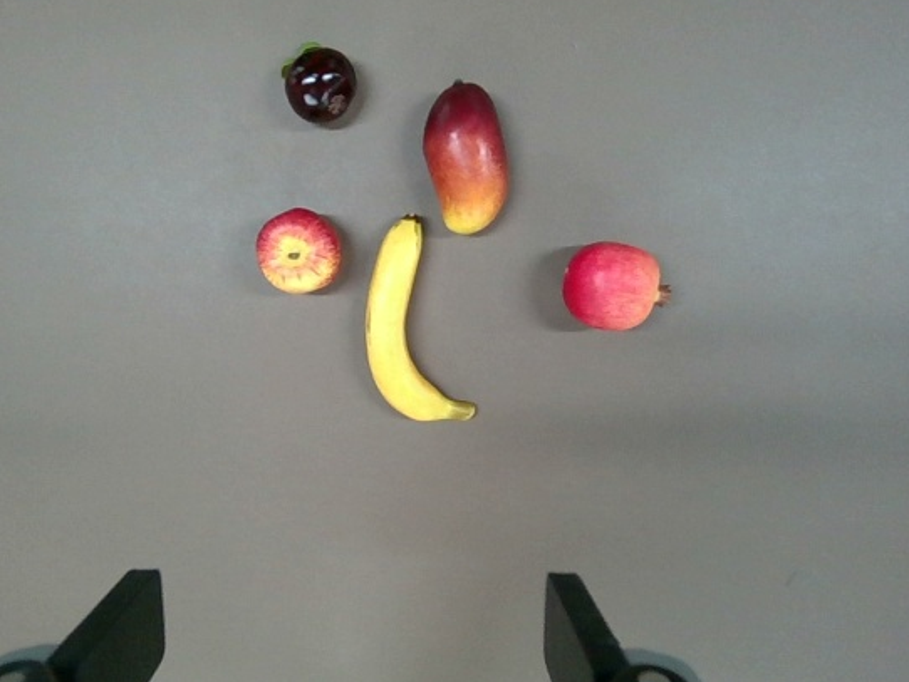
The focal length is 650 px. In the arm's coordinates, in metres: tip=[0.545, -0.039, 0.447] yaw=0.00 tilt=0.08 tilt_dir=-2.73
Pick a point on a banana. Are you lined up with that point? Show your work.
Banana: at (406, 387)
Spot straight below the gripper: (420, 370)
Error right in the picture ~ -0.012 m
Error up in the picture ~ -0.014 m
Picture right, in the arm's axes = (cos(yaw), sin(yaw)) = (cos(0.00), sin(0.00)) = (1.000, 0.000)
Picture up, in the arm's axes = (-sin(yaw), cos(yaw)) = (0.000, 1.000)
Move = error right * picture right + error up * picture up = -0.012 * (1.000, 0.000) + (-0.014) * (0.000, 1.000) = (-0.012, -0.014) m
Goal = tip + move = (0.545, -0.039) + (-0.012, -0.014) = (0.533, -0.053) m
Distance to move = sqrt((-0.012)**2 + (-0.014)**2) = 0.018 m
Lined up (within 0.02 m)? 0.018 < 0.02, so yes
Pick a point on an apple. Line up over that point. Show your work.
Apple: at (297, 245)
Spot straight below the gripper: (420, 370)
Error right in the picture ~ -0.098 m
Error up in the picture ~ 0.113 m
Picture right, in the arm's axes = (cos(yaw), sin(yaw)) = (cos(0.00), sin(0.00)) = (1.000, 0.000)
Picture up, in the arm's axes = (-sin(yaw), cos(yaw)) = (0.000, 1.000)
Move = error right * picture right + error up * picture up = -0.098 * (1.000, 0.000) + 0.113 * (0.000, 1.000) = (-0.098, 0.113) m
Goal = tip + move = (0.545, -0.039) + (-0.098, 0.113) = (0.447, 0.074) m
Distance to move = sqrt((-0.098)**2 + 0.113**2) = 0.150 m
Lined up already (within 0.02 m)? 0.150 >= 0.02, so no
